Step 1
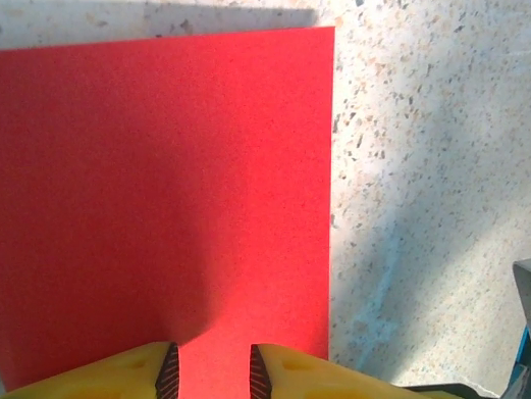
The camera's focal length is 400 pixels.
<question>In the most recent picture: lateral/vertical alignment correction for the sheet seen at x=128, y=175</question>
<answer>left by 17 mm, up by 45 mm</answer>
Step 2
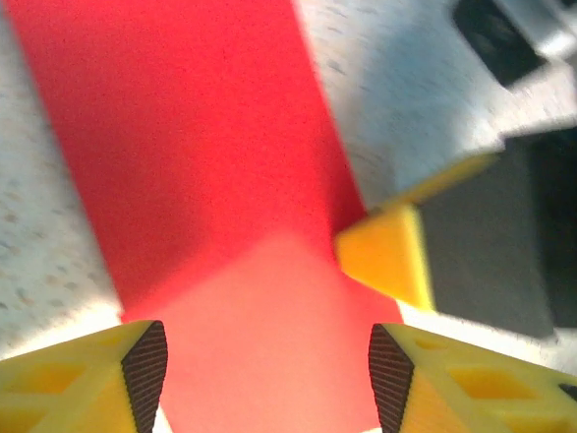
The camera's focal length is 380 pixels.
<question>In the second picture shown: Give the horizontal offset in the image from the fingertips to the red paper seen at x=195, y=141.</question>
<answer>left by 25 mm</answer>
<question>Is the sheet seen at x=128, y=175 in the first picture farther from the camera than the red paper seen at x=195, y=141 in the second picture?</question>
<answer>nope</answer>
